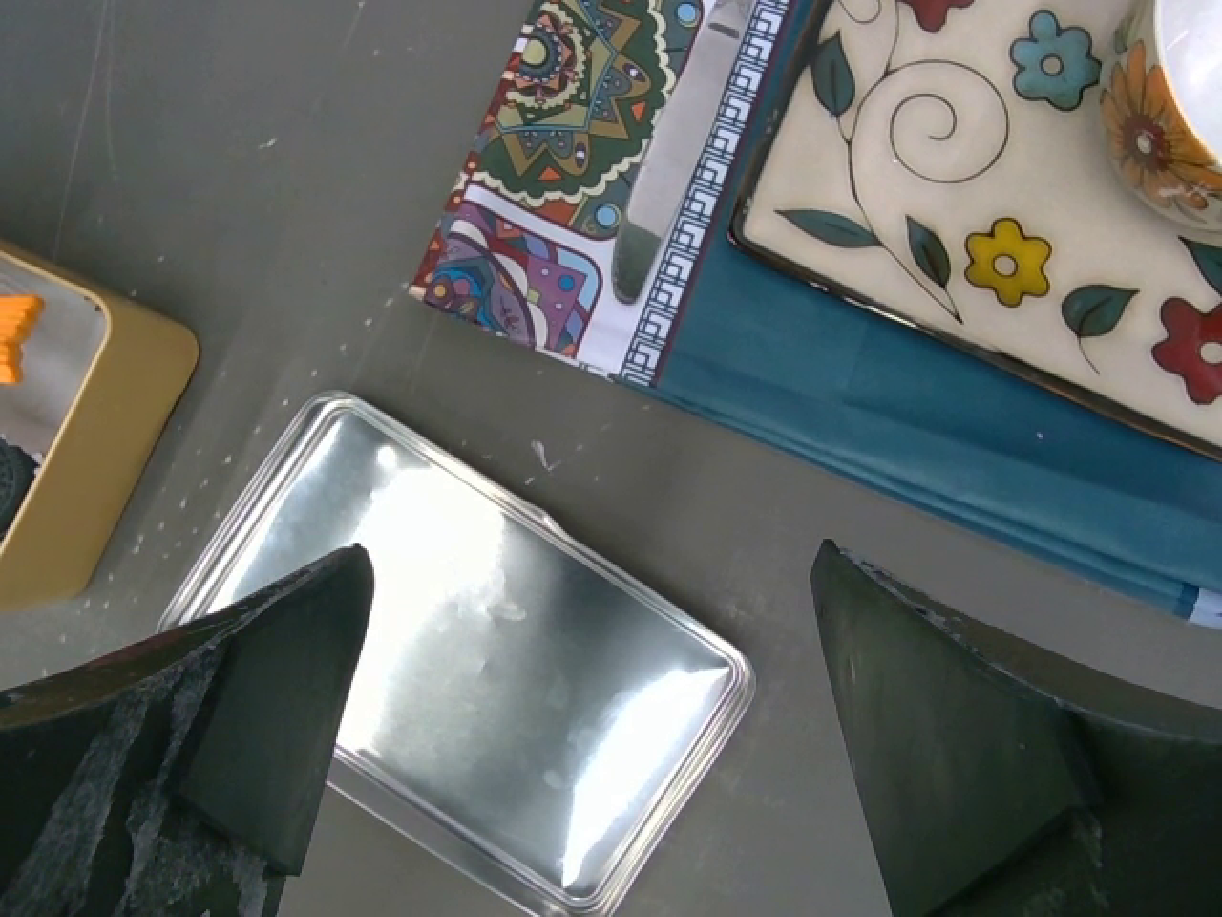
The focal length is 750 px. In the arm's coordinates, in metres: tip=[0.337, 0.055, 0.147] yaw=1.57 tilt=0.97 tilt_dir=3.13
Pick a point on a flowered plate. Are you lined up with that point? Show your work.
Flowered plate: at (936, 182)
Where the gripper would land if lowered straight down: (590, 553)
Error right in the image ≈ 0.127 m
Error up in the image ≈ 0.137 m
Image right, in the arm's axes = (cos(yaw), sin(yaw)) = (cos(1.57), sin(1.57)) = (0.001, 1.000)
Image up, in the arm's axes = (-sin(yaw), cos(yaw)) = (-1.000, 0.001)
Move = error right × image right + error up × image up = 0.127 × (0.001, 1.000) + 0.137 × (-1.000, 0.001) = (-0.137, 0.127) m
Target = tip + move = (0.337, 0.055) + (-0.137, 0.127) = (0.200, 0.182) m
Distance to move = √((-0.137)² + 0.127²) = 0.187 m
Lined up (within 0.02 m)? 0.187 ≥ 0.02, so no
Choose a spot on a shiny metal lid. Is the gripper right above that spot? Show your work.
Shiny metal lid: at (541, 707)
Where the gripper would land if lowered straight down: (590, 553)
Error right in the image ≈ -0.018 m
Error up in the image ≈ -0.057 m
Image right, in the arm's axes = (cos(yaw), sin(yaw)) = (cos(1.57), sin(1.57)) = (0.001, 1.000)
Image up, in the arm's axes = (-sin(yaw), cos(yaw)) = (-1.000, 0.001)
Move = error right × image right + error up × image up = -0.018 × (0.001, 1.000) + (-0.057) × (-1.000, 0.001) = (0.057, -0.018) m
Target = tip + move = (0.337, 0.055) + (0.057, -0.018) = (0.394, 0.037) m
Distance to move = √(0.057² + (-0.018)²) = 0.060 m
Lined up (within 0.02 m)? 0.060 ≥ 0.02, so no
